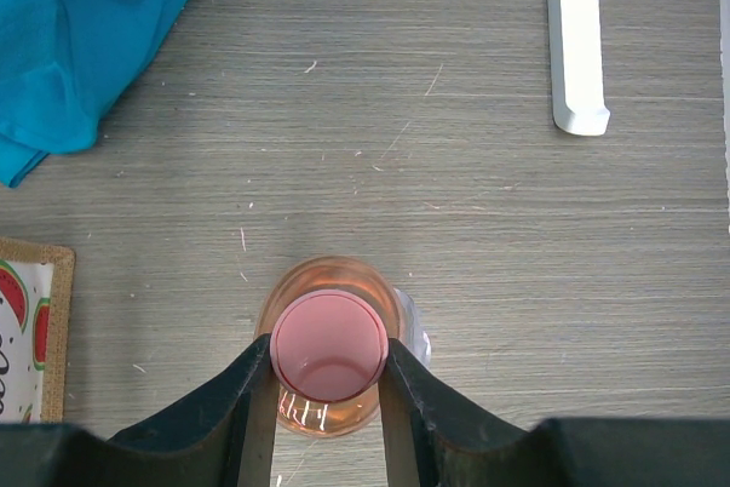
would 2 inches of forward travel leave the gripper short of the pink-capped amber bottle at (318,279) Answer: nope
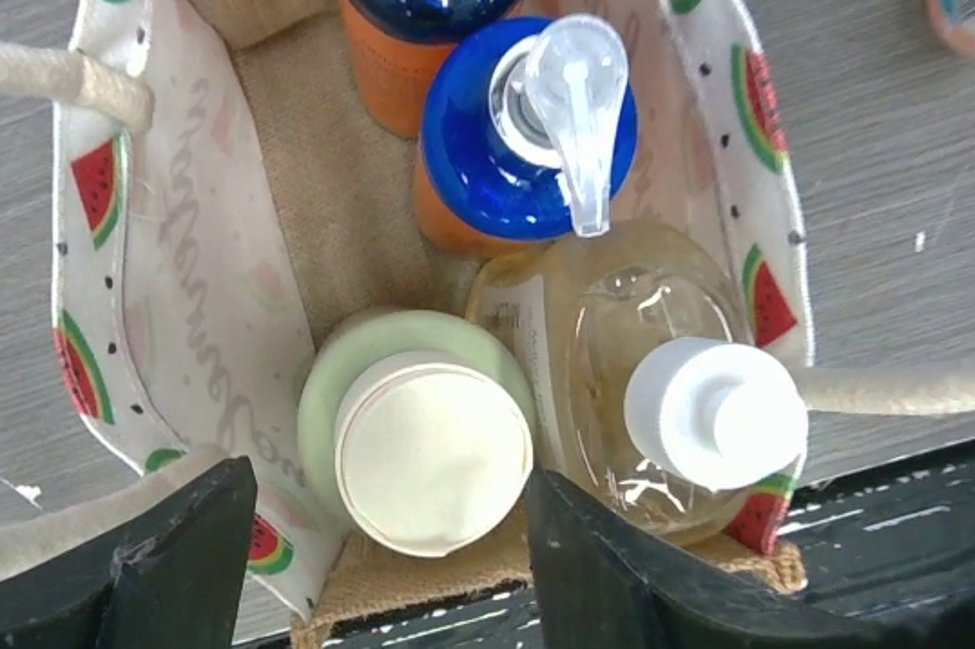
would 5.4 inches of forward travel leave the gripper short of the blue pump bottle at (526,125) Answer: nope
